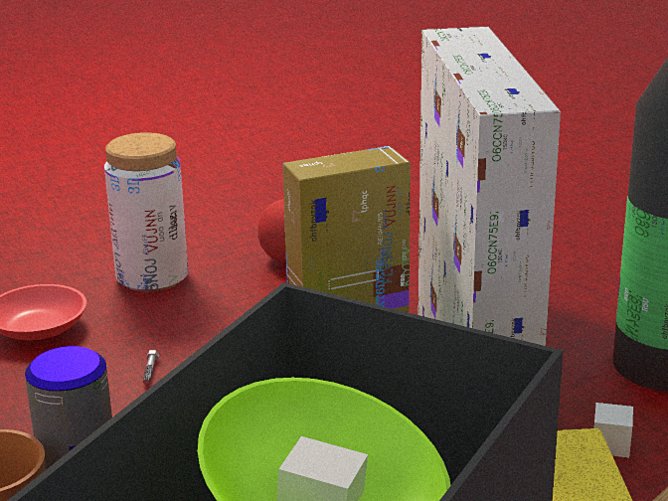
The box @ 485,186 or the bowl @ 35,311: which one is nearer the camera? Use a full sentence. Of the box @ 485,186 and the bowl @ 35,311, the shallower in depth is the box.
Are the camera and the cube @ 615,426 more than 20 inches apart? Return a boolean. true
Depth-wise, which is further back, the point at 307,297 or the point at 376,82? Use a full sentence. As for the point at 307,297 and the point at 376,82, the farther away is the point at 376,82.
